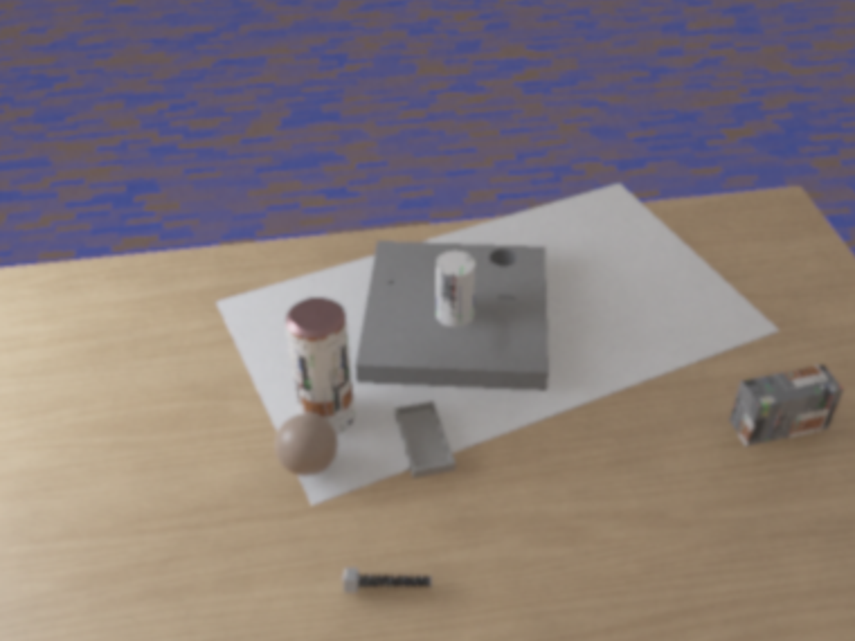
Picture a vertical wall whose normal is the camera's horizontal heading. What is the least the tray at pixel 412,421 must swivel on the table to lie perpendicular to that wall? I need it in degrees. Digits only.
13

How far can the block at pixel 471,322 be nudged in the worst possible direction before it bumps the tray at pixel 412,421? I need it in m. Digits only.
0.029

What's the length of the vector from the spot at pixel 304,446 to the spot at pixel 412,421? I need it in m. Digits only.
0.124

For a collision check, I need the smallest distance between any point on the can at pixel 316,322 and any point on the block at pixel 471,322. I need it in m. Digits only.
0.025

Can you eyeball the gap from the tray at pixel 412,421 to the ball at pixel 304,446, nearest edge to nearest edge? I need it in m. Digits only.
0.062

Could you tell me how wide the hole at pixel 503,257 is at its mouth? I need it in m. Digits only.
0.032

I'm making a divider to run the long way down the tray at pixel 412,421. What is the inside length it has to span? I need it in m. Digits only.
0.075

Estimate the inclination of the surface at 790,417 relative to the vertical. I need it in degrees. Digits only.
0

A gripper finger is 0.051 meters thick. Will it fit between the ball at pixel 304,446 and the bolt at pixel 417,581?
yes

